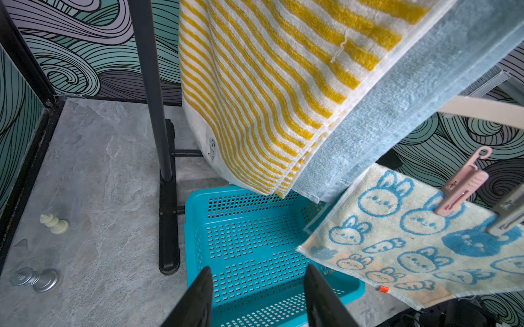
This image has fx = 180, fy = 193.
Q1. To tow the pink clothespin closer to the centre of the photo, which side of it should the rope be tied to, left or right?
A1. left

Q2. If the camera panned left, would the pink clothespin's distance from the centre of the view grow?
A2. yes

